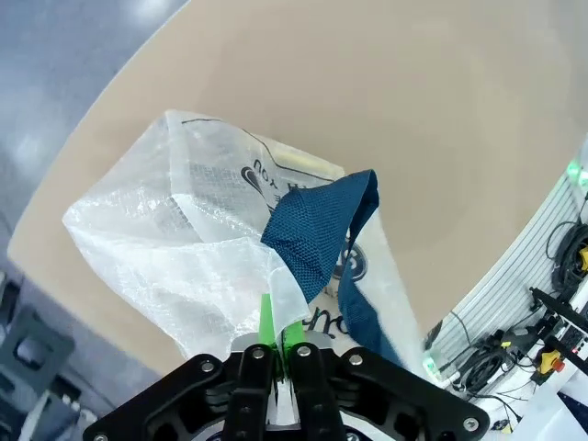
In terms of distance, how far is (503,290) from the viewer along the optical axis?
0.776 meters

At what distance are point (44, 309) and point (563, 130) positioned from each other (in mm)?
2161

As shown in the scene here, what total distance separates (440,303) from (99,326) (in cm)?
53.5

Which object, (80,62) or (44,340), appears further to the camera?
(44,340)

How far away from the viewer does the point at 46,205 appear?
13.11 inches

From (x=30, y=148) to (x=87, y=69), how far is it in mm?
423

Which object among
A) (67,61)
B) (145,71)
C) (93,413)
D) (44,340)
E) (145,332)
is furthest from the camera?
(93,413)

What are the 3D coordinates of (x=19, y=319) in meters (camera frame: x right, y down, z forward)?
(-1.511, 0.445, 1.287)

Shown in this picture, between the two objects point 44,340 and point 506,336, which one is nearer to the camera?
point 506,336

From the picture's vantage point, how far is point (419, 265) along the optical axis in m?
0.472

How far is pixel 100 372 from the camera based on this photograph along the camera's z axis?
1598 millimetres

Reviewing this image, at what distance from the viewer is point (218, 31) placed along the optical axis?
30.7 centimetres

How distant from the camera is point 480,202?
45.8 centimetres

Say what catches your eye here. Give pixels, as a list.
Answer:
- bag (194, 249)
- navy strap (317, 234)

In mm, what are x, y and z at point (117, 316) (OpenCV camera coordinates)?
(-258, 112, 409)

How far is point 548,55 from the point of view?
0.395m

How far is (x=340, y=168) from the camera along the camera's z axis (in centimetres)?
38.6

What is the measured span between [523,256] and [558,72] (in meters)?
0.506
